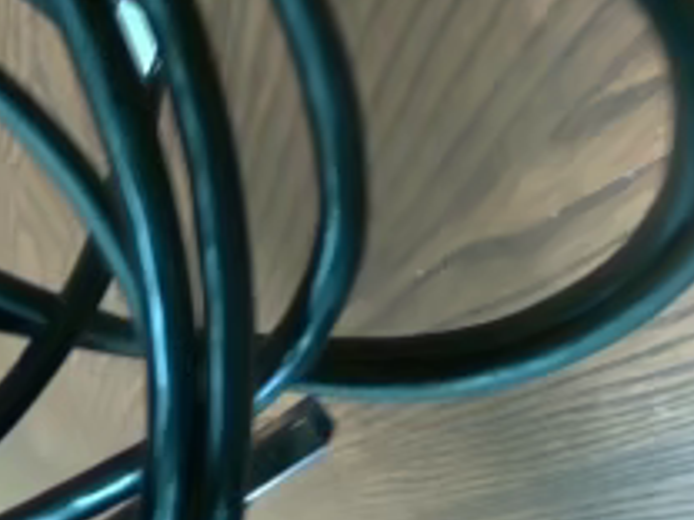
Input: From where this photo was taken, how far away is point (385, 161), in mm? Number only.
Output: 248
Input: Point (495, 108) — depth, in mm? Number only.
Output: 213
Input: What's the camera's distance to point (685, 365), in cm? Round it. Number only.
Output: 23
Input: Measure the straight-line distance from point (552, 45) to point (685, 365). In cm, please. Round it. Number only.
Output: 8
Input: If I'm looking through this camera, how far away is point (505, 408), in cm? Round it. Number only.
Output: 30
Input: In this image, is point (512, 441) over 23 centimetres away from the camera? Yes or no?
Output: Yes.
